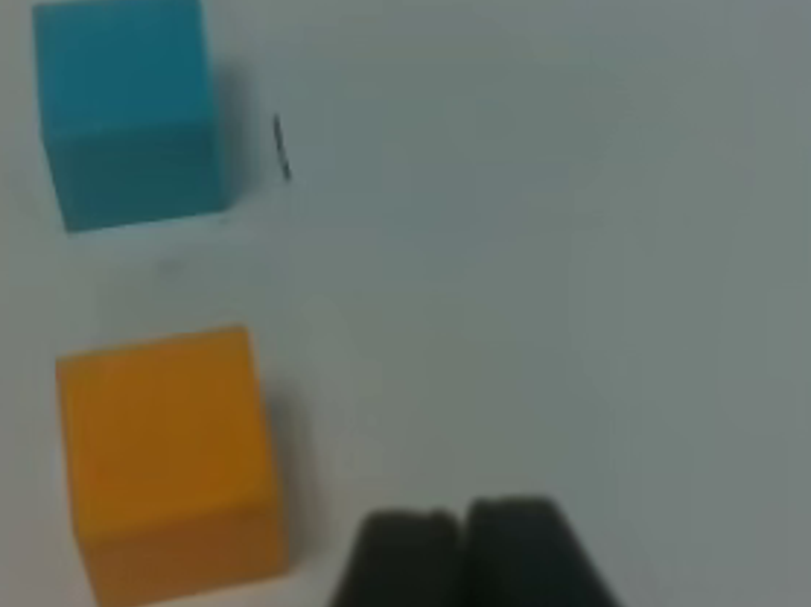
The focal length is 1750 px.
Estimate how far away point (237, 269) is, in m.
0.424
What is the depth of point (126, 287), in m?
0.421
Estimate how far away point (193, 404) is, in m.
0.356
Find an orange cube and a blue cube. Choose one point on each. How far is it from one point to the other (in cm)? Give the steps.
Orange cube: at (179, 512), depth ≈ 34.4 cm
Blue cube: at (126, 80), depth ≈ 40.7 cm
Offset across the image ≈ 8.9 cm
Depth offset = 40.7 − 34.4 = 6.3 cm
Distance = √(offset across the image² + depth offset²) = √(8.9² + 6.3²) = 10.9 cm
